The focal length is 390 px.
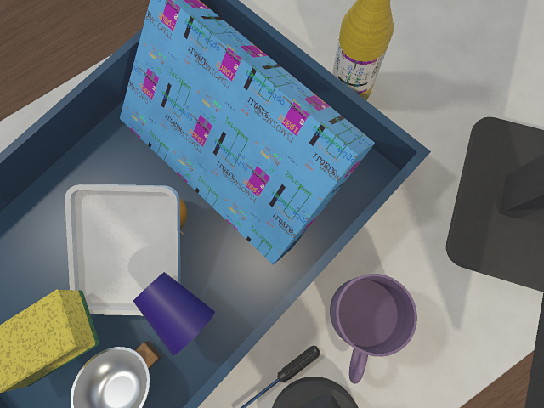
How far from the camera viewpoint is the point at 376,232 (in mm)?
535

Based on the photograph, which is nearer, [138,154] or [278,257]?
[278,257]

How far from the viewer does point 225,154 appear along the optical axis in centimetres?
47.2

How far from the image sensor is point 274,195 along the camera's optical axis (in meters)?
0.453

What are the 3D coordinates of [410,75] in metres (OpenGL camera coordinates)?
(0.206, 0.192, -0.590)

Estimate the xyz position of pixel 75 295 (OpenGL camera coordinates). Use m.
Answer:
(-0.235, -0.109, -0.471)

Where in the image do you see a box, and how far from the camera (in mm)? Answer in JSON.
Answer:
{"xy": [237, 125], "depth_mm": 447}

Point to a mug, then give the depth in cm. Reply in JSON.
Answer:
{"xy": [372, 319], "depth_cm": 50.4}

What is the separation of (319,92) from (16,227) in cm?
46.7

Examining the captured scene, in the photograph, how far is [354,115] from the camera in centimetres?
52.9

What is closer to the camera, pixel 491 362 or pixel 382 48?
pixel 382 48

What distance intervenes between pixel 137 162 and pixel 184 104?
0.143 meters

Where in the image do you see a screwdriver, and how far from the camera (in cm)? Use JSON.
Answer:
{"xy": [291, 370], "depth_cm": 48.4}

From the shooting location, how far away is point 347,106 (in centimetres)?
52.5

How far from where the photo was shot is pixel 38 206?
0.564 meters

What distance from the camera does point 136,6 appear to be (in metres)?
1.419

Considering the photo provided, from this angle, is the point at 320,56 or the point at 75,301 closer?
the point at 75,301

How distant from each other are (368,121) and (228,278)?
276 millimetres

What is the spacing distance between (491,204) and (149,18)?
0.492 meters

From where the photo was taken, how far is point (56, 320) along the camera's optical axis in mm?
441

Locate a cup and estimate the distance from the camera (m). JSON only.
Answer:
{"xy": [172, 312], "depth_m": 0.434}
